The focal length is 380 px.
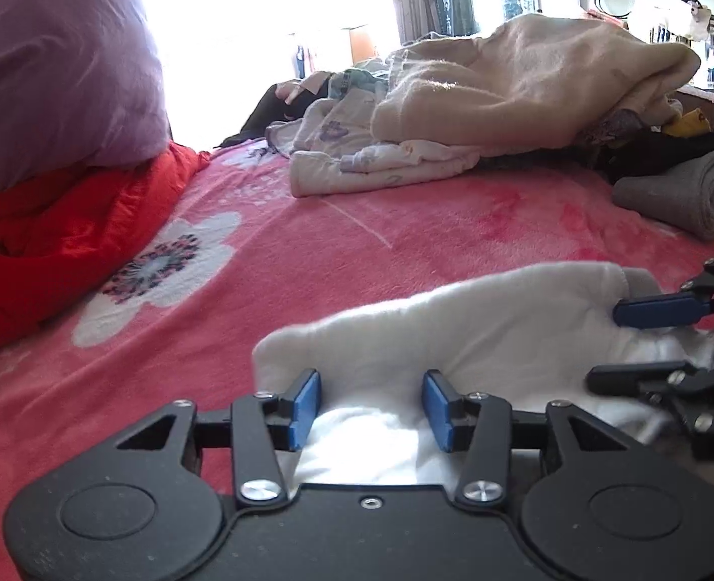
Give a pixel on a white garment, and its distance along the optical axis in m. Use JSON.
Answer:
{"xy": [472, 321], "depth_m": 0.159}

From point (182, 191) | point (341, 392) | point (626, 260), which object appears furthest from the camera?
point (182, 191)

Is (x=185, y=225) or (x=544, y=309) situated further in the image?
(x=185, y=225)

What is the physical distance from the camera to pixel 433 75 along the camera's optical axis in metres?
0.428

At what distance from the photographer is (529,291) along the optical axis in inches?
6.44

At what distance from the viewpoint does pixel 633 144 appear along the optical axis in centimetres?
32.5

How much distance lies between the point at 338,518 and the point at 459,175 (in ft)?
1.345

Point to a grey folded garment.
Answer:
[699, 200]

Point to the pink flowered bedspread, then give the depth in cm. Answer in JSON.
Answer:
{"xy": [270, 250], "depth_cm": 32.2}

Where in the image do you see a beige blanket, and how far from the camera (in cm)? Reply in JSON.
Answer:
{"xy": [532, 84], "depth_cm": 35.1}

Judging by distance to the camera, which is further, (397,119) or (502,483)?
(397,119)

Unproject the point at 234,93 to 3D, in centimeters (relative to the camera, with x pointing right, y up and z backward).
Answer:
(-106.5, 168.4, -277.2)

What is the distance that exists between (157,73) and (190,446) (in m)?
0.586

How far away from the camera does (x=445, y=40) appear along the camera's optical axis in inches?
21.26

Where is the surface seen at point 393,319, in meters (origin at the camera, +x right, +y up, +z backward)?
(0.015, -0.012, -0.159)

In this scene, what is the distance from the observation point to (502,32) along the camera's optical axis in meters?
0.461

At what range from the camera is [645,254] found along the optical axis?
0.246 meters

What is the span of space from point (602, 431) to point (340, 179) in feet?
1.251

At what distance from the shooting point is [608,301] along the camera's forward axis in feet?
0.568

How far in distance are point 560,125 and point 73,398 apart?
50.4 centimetres

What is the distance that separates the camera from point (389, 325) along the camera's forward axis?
158mm
